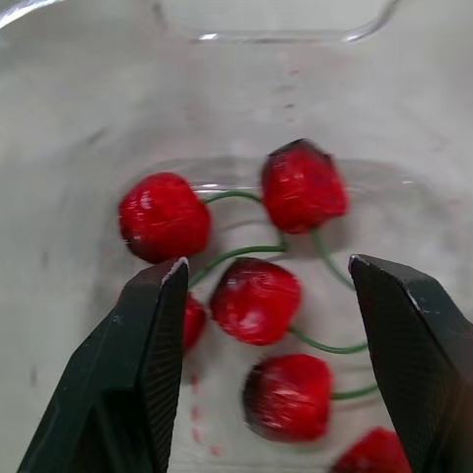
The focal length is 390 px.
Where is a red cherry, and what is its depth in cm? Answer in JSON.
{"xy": [164, 219], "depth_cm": 13.1}
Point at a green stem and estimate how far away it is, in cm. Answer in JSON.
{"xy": [280, 248], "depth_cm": 14.1}
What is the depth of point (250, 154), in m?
0.147
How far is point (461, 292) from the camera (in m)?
0.132
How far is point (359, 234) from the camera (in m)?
0.140
